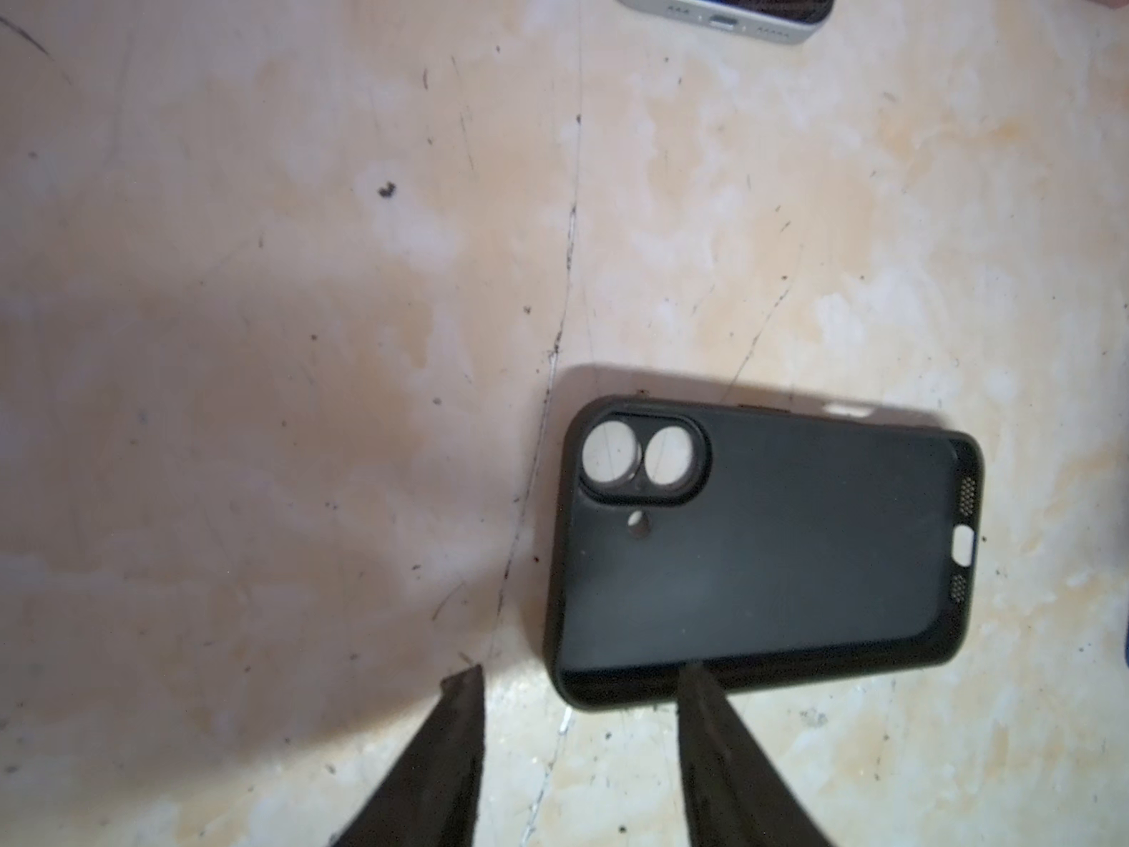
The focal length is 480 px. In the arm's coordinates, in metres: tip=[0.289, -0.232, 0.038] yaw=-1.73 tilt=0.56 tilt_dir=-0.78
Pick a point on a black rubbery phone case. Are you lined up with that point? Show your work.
Black rubbery phone case: at (788, 574)
Where the gripper would land: (539, 643)
Offset right in the image ≈ 0.078 m
Offset up in the image ≈ 0.007 m
Image right, in the arm's axes = (cos(yaw), sin(yaw)) = (cos(-1.73), sin(-1.73)) = (-0.159, -0.987)
Image up, in the arm's axes = (-sin(yaw), cos(yaw)) = (0.987, -0.159)
Move = offset right × image right + offset up × image up = 0.078 × (-0.159, -0.987) + 0.007 × (0.987, -0.159) = (-0.005, -0.078) m
Target = tip + move = (0.289, -0.232) + (-0.005, -0.078) = (0.284, -0.310) m
Length of the move = √((-0.005)² + (-0.078)²) = 0.078 m
Lined up (within 0.02 m)? 0.078 ≥ 0.02, so no
